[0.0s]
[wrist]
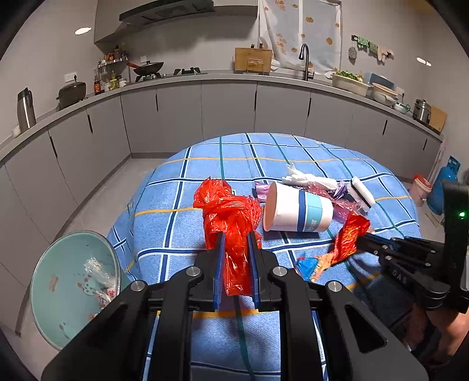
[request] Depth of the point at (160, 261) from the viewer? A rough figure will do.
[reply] 7 in
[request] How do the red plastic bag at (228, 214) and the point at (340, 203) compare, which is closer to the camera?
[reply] the red plastic bag at (228, 214)
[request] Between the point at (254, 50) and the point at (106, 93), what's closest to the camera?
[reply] the point at (106, 93)
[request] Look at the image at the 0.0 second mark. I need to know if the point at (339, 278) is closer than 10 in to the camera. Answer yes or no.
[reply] yes
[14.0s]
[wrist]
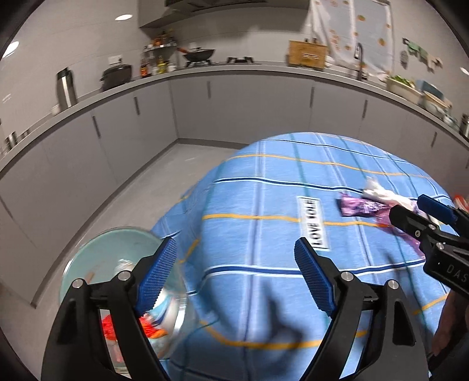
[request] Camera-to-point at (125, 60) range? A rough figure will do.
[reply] 49 in
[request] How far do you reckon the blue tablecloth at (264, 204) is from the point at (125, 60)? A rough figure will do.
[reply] 83 in
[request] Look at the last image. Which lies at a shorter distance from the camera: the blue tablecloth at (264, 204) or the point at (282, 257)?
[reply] the point at (282, 257)
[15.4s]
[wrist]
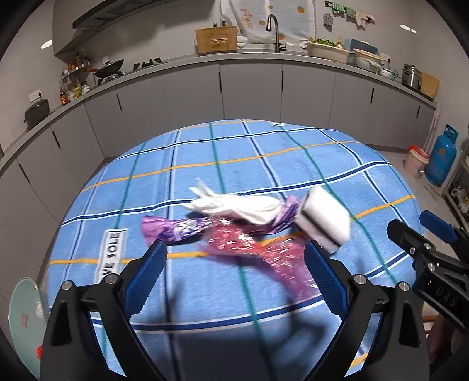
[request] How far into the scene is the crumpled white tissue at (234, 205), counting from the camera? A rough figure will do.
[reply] 7 in
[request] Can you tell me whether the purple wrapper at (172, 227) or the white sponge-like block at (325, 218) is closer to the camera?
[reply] the white sponge-like block
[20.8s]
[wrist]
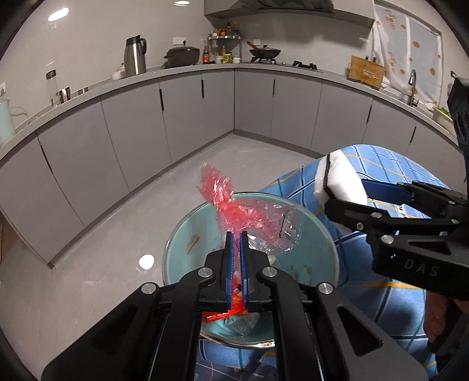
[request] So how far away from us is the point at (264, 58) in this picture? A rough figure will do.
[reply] 54 in
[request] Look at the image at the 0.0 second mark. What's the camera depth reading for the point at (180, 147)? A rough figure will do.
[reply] 62 in
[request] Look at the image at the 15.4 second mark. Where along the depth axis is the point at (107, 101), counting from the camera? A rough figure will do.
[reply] 42 in
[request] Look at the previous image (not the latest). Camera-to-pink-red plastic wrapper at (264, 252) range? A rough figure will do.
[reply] 6 in
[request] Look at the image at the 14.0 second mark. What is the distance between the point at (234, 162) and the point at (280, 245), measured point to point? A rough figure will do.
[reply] 8 in
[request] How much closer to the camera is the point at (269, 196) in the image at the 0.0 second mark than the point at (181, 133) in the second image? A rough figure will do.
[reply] 58 in
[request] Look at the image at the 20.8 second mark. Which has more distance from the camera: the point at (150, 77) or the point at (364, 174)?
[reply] the point at (150, 77)
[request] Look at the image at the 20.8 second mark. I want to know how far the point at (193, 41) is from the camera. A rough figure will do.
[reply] 56 in
